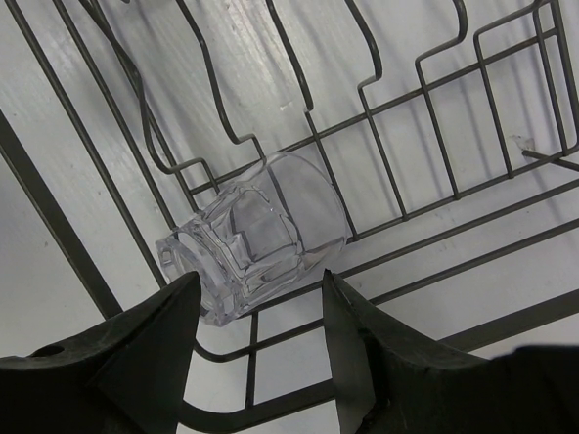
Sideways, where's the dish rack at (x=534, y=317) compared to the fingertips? Approximately 9.9 cm right.
